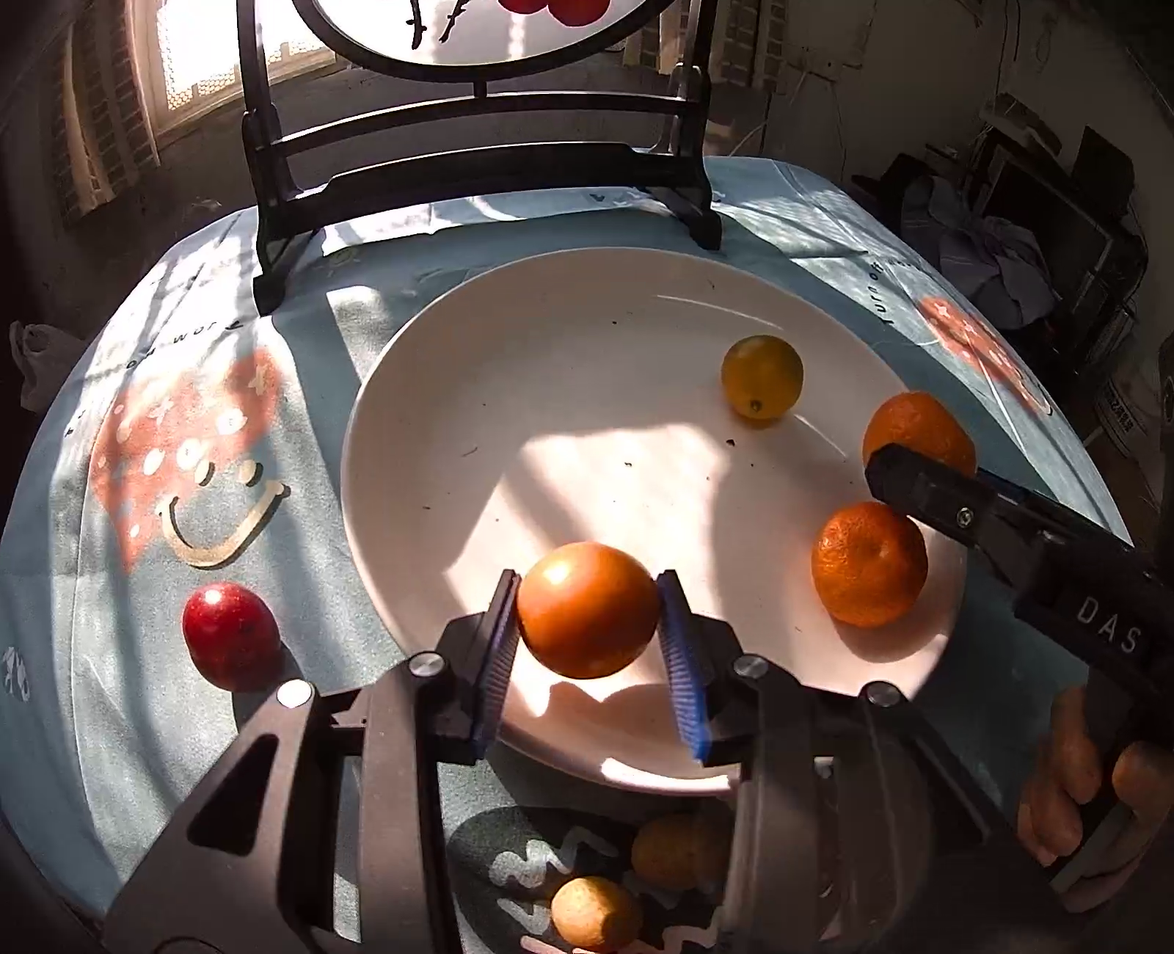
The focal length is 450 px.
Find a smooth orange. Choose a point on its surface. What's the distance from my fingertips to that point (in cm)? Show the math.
Where the fingertips would meet: at (586, 583), depth ~ 13.1 cm
Smooth orange: at (588, 604), depth ~ 9.7 cm
Forward = object depth - fingertip depth = 9.7 - 13.1 = -3.4 cm
Right of the fingertips ~ 0.1 cm
Down from the fingertips ~ -0.4 cm
Straight-line distance = sqrt(forward**2 + right**2 + down**2) = sqrt((-3.4)**2 + 0.1**2 + (-0.4)**2) = 3.4 cm
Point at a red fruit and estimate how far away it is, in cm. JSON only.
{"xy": [230, 627], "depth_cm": 10.4}
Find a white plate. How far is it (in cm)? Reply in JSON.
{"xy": [548, 405], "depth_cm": 19.7}
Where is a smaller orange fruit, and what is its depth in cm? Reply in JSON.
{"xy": [870, 564], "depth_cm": 12.6}
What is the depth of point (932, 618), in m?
0.121
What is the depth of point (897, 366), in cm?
23.4
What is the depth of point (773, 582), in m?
0.155
